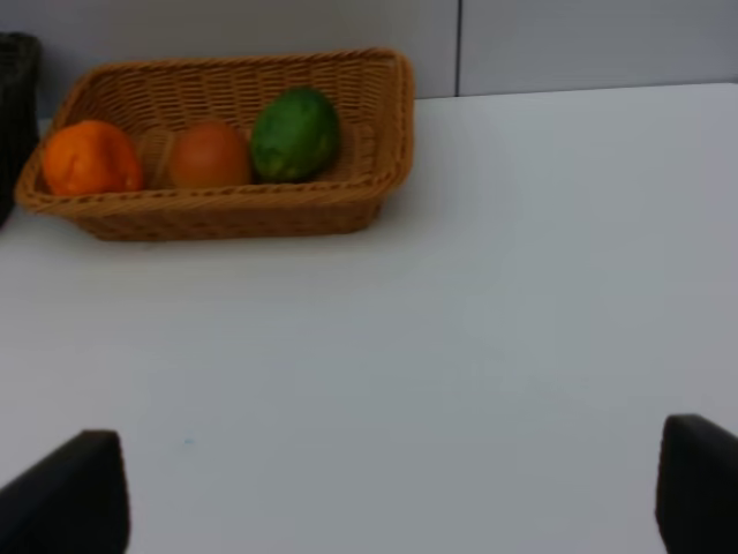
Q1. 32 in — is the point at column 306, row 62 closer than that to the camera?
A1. Yes.

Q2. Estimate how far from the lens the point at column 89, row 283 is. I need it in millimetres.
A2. 545

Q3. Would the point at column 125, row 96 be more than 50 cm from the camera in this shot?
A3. Yes.

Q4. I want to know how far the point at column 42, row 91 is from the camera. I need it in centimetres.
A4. 69.4

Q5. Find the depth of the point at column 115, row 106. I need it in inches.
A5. 25.4

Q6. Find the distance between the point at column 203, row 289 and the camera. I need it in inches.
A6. 20.9

